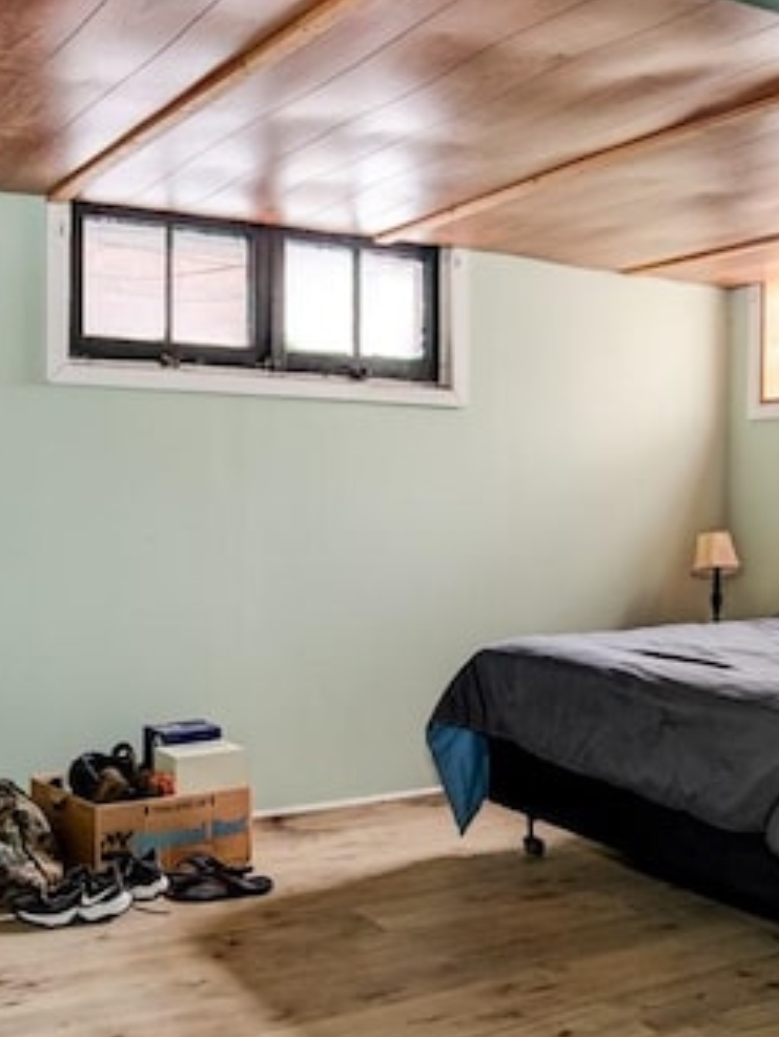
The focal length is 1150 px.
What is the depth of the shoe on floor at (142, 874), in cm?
345.1
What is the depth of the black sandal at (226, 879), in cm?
350.6
